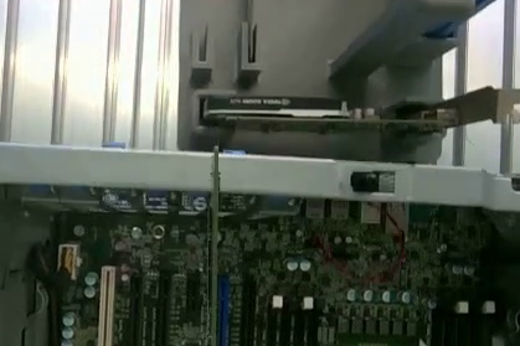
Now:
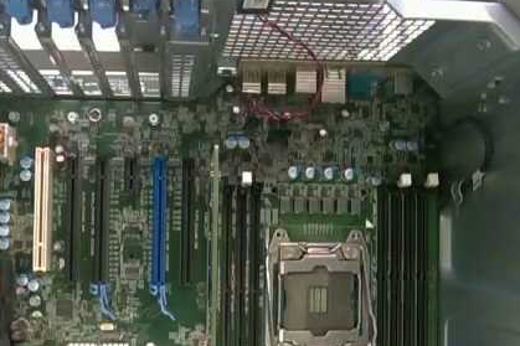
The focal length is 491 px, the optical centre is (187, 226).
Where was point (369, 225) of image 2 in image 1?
[422, 345]
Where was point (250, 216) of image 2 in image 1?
[307, 335]
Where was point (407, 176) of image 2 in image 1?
[465, 304]
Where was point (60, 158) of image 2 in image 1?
[124, 277]
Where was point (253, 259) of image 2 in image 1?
out of view
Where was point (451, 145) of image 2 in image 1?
[507, 273]
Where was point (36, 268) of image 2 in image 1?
out of view
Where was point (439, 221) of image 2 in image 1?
[491, 342]
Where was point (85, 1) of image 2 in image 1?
hidden
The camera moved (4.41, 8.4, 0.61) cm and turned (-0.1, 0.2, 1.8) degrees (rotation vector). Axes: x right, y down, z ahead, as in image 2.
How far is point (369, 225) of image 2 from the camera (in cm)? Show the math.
Match in image 1: (422, 345)
Lens distortion: small
With the camera's turn undone = (422, 345) rotated by (0.1, -0.2, -1.8) degrees = (423, 336)
Disparity in y = 336 - 225 = 111 px
Pixels from centre = 336 - 226 = 110 px
Depth = (focal length * move down - pixels from centre * move ahead) / disparity = (491 * 8.4 - 110 * 0.61) / 111 = (4124.4 - 67.1) / 111 = 4057.3 / 111 = 36.6 cm
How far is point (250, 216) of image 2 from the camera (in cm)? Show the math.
Match in image 1: (307, 335)
Lens distortion: small
With the camera's turn undone = (307, 335) rotated by (0.1, -0.2, -1.8) degrees = (308, 330)
Disparity in y = 330 - 216 = 114 px
Pixels from centre = 330 - 226 = 104 px
Depth = (focal length * move down - pixels from centre * move ahead) / disparity = (491 * 8.4 - 104 * 0.61) / 114 = (4124.4 - 63.44) / 114 = 4060.96 / 114 = 35.6 cm
